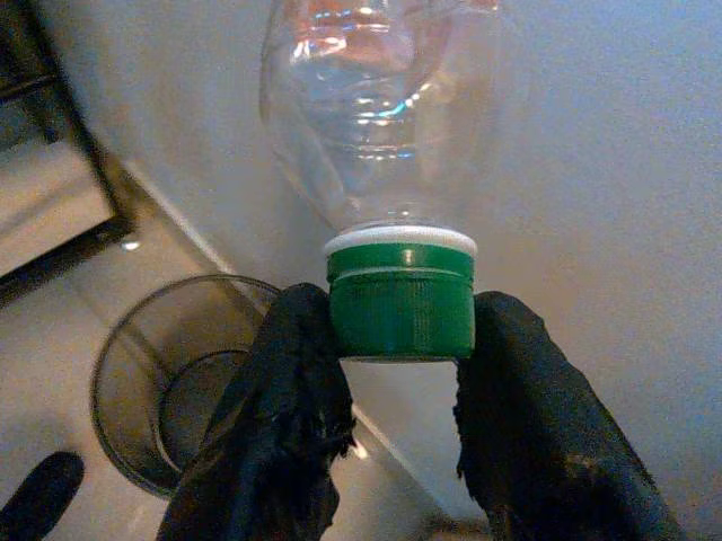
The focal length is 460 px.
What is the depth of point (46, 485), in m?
0.63
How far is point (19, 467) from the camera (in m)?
0.68
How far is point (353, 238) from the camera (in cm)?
8.3
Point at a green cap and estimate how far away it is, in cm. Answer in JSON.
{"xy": [402, 295], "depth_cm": 7.6}
